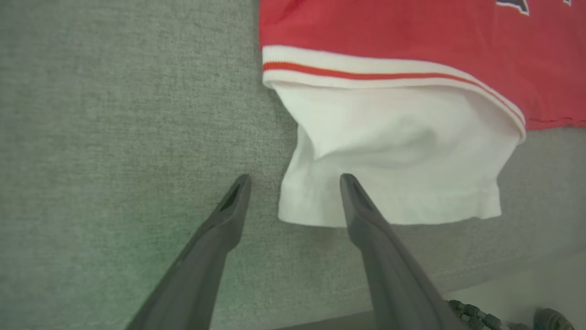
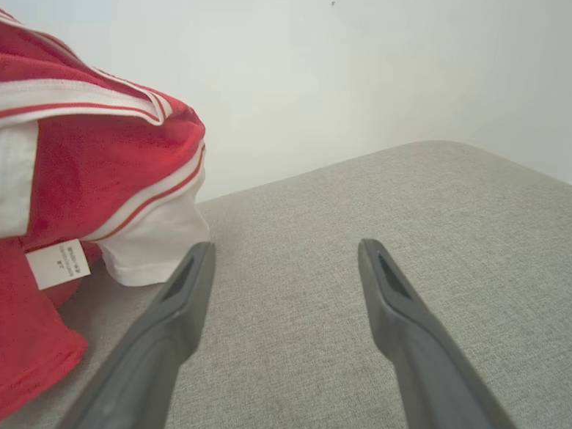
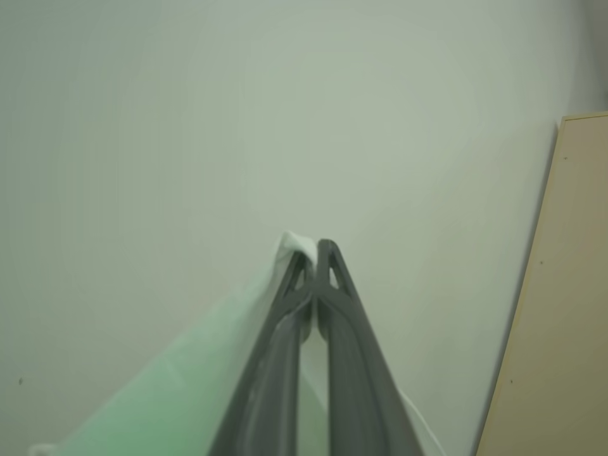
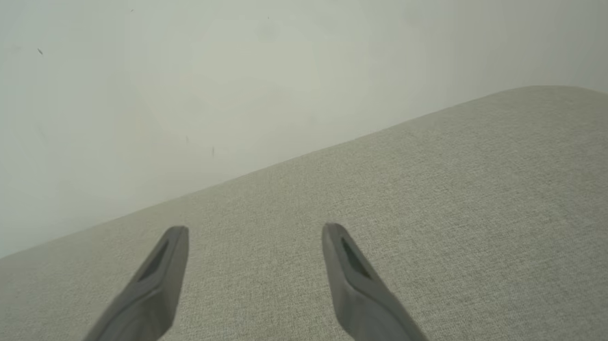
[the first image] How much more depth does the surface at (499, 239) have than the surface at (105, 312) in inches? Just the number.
2.8
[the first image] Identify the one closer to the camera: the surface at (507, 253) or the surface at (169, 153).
surface at (169, 153)
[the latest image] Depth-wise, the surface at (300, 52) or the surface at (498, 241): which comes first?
surface at (498, 241)
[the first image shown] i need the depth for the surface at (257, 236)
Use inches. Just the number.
4.1
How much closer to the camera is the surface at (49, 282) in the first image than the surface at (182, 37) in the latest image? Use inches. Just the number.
18.8
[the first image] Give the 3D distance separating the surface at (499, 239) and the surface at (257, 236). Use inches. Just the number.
7.0
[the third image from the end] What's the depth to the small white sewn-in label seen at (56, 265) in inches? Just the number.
9.4
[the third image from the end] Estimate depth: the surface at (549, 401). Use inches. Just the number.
6.7
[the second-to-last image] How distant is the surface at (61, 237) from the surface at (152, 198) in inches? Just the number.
5.2
